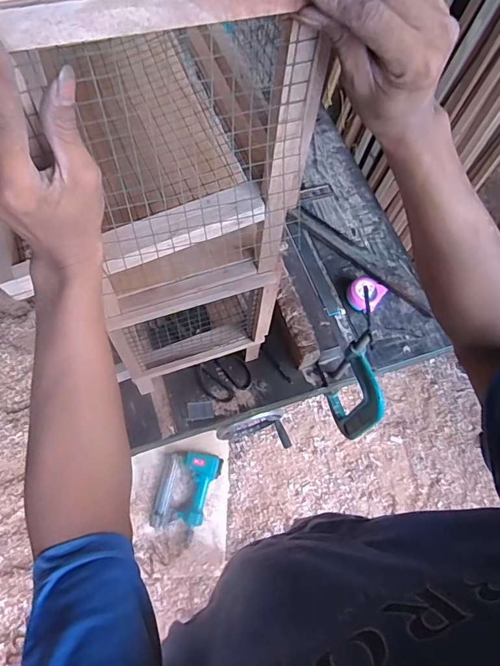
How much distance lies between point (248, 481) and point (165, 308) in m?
1.01

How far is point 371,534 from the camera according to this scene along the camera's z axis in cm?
46.8

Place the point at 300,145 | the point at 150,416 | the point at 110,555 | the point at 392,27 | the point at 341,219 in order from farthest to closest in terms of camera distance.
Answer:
the point at 341,219
the point at 150,416
the point at 300,145
the point at 110,555
the point at 392,27

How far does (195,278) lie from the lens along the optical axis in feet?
1.77

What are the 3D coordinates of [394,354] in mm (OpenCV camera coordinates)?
(283, 43, 883)

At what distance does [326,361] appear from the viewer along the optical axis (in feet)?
2.73

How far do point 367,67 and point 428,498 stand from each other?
150.9 cm

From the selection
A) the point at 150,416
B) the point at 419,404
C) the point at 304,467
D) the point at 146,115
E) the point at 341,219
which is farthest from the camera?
the point at 419,404

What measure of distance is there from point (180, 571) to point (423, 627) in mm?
1203

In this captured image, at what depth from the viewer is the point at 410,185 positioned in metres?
0.36

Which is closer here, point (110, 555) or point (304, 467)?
point (110, 555)

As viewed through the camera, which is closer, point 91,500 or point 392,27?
point 392,27

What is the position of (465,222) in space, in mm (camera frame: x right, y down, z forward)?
(169, -86, 354)

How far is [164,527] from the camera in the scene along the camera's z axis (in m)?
1.32

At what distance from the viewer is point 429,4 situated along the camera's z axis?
26.2 centimetres

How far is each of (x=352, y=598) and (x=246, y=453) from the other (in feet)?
3.66

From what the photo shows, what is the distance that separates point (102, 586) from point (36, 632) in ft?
0.15

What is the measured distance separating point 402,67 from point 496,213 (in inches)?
53.51

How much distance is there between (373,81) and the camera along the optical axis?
28.8 centimetres

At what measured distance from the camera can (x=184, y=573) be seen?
1312 millimetres

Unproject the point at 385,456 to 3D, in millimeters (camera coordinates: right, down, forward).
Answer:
(460, 420, 1529)

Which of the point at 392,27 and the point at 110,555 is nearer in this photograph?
the point at 392,27

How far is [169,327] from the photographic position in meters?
0.84
